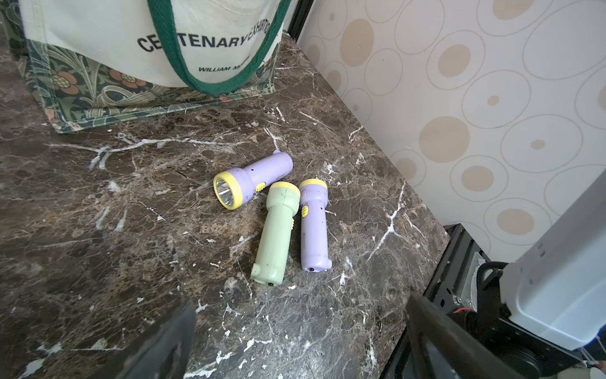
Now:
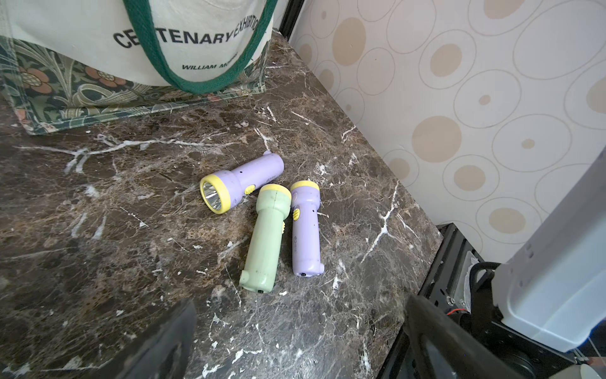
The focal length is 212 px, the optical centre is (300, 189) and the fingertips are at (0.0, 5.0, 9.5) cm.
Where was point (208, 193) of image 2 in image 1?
[220, 190]
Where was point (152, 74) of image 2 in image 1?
[171, 76]
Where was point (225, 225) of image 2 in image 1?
[237, 220]
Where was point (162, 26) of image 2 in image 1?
[182, 31]
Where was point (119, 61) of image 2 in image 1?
[141, 64]
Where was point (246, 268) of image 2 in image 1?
[257, 262]
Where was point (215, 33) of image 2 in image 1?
[231, 37]
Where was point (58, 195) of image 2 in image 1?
[83, 189]
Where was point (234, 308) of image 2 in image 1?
[245, 299]
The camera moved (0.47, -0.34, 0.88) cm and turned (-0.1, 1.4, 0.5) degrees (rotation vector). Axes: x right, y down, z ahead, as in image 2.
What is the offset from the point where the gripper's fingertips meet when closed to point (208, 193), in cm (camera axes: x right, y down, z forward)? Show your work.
In image 1: (220, 190)
Lens distortion: small
Without the rotation = (220, 190) rotated by (0.1, -1.4, -0.5) degrees = (214, 190)
Shift in x = 214 - 208 = 6 px, too small to triangulate
Depth by eye: about 26.2 cm
Right of the camera = (x - centre x) * depth / focal length = (208 - 300) * 26.2 / 212 = -11.4 cm
Down from the camera = (y - centre y) * depth / focal length = (193 - 189) * 26.2 / 212 = 0.5 cm
From the fingertips = (right, down, depth) - fingertips = (-11.4, 0.5, 26.2) - (0.0, 5.0, 9.5) = (-11.4, -4.5, 16.7) cm
If I closed now, would that point be between the fingertips? no
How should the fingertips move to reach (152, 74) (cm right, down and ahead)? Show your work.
In image 1: (171, 76)
Lens distortion: small
Without the rotation = (171, 76) rotated by (0.1, -1.4, -0.5) degrees = (163, 75)
Shift in x = 163 - 152 = 11 px
Pixels from centre = 163 - 300 = -137 px
Depth = (focal length * move right - pixels from centre * move ahead) / shift = (212 * 0.47 - (-137) * 0.88) / 11 = (99.64 - (-120.56)) / 11 = 220.2 / 11 = 20.0 cm
Right of the camera: about -13.9 cm
Down from the camera: about -10.1 cm
From the fingertips = (right, down, depth) - fingertips = (-13.9, -10.1, 20.0) - (0.0, 5.0, 9.5) = (-13.9, -15.1, 10.5) cm
If I closed now, would that point be between the fingertips? no
